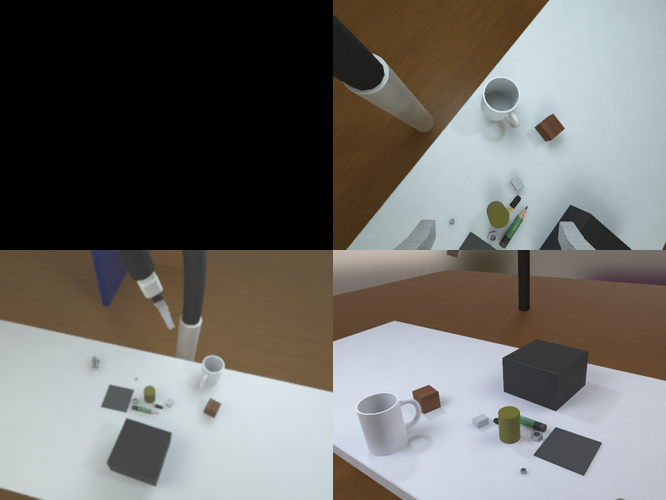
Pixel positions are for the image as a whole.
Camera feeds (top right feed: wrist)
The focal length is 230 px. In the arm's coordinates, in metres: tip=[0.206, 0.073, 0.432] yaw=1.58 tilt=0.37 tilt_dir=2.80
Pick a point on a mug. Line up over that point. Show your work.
Mug: at (500, 100)
Going straight down, the gripper lands at: (478, 182)
Error right in the picture ≈ 0.042 m
Error up in the picture ≈ 0.183 m
Picture right, in the arm's axes = (cos(yaw), sin(yaw)) = (cos(1.58), sin(1.58)) = (-0.009, 1.000)
Picture up, in the arm's axes = (-sin(yaw), cos(yaw)) = (-1.000, -0.009)
Move = error right · picture right + error up · picture up = 0.042 · (-0.009, 1.000) + 0.183 · (-1.000, -0.009) = (-0.183, 0.040) m
Target = tip + move = (0.206, 0.073) + (-0.183, 0.040) = (0.023, 0.113) m
Length of the move = √((-0.183)² + 0.040²) = 0.187 m
Lined up before moving (within 0.02 m)? 0.187 ≥ 0.02, so no
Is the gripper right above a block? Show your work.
Block: at (516, 183)
Going straight down, the gripper lands at: (478, 182)
Error right in the picture ≈ 0.080 m
Error up in the picture ≈ 0.000 m
Picture right, in the arm's axes = (cos(yaw), sin(yaw)) = (cos(1.58), sin(1.58)) = (-0.009, 1.000)
Picture up, in the arm's axes = (-sin(yaw), cos(yaw)) = (-1.000, -0.009)
Move = error right · picture right + error up · picture up = 0.080 · (-0.009, 1.000) + 0.000 · (-1.000, -0.009) = (-0.001, 0.080) m
Target = tip + move = (0.206, 0.073) + (-0.001, 0.080) = (0.205, 0.153) m
Length of the move = √((-0.001)² + 0.080²) = 0.080 m
Lined up (within 0.02 m)? 0.080 ≥ 0.02, so no
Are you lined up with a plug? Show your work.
Plug: at (514, 203)
Going straight down, the gripper lands at: (478, 182)
Error right in the picture ≈ 0.077 m
Error up in the picture ≈ -0.041 m
Picture right, in the arm's axes = (cos(yaw), sin(yaw)) = (cos(1.58), sin(1.58)) = (-0.009, 1.000)
Picture up, in the arm's axes = (-sin(yaw), cos(yaw)) = (-1.000, -0.009)
Move = error right · picture right + error up · picture up = 0.077 · (-0.009, 1.000) + (-0.041) · (-1.000, -0.009) = (0.040, 0.077) m
Target = tip + move = (0.206, 0.073) + (0.040, 0.077) = (0.246, 0.150) m
Length of the move = √(0.040² + 0.077²) = 0.087 m
Lined up (within 0.02 m)? 0.087 ≥ 0.02, so no
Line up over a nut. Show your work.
Nut: at (495, 239)
Going straight down, the gripper lands at: (478, 182)
Error right in the picture ≈ 0.039 m
Error up in the picture ≈ -0.111 m
Picture right, in the arm's axes = (cos(yaw), sin(yaw)) = (cos(1.58), sin(1.58)) = (-0.009, 1.000)
Picture up, in the arm's axes = (-sin(yaw), cos(yaw)) = (-1.000, -0.009)
Move = error right · picture right + error up · picture up = 0.039 · (-0.009, 1.000) + (-0.111) · (-1.000, -0.009) = (0.111, 0.040) m
Target = tip + move = (0.206, 0.073) + (0.111, 0.040) = (0.317, 0.113) m
Length of the move = √(0.111² + 0.040²) = 0.118 m
Lined up before moving (within 0.02 m)? 0.118 ≥ 0.02, so no
